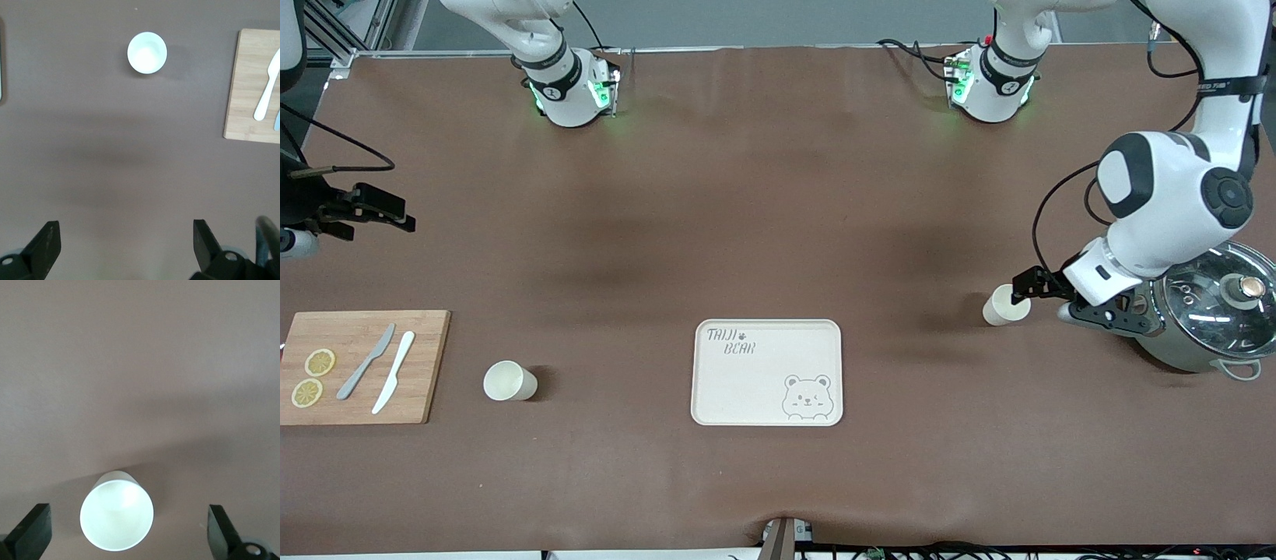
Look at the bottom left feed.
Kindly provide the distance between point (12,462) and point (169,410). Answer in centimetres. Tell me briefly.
21.6 centimeters
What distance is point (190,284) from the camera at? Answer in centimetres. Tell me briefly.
Maybe 35.9 centimeters.
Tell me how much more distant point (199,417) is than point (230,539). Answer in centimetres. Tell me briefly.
About 25.6 centimeters further away.
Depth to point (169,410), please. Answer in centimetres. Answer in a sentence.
It's about 36.5 centimeters away.
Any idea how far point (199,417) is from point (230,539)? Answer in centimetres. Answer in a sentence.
It comes to 26.5 centimeters.
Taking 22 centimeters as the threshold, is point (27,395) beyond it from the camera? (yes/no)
Yes
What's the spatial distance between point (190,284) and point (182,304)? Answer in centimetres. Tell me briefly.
Best guess: 2.9 centimeters.
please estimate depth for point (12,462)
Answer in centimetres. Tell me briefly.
34.5 centimeters from the camera.
